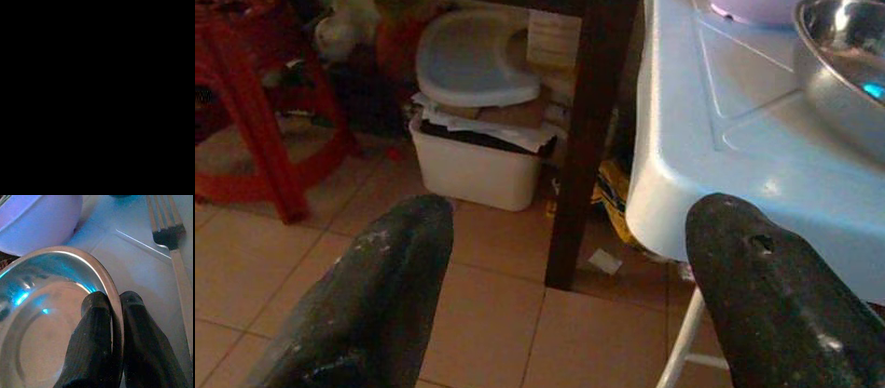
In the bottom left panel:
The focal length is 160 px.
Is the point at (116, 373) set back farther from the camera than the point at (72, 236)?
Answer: no
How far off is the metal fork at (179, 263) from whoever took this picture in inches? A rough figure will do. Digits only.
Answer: 4
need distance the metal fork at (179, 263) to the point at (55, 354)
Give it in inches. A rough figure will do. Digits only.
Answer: 4
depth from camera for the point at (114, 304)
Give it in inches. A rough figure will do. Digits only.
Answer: 3
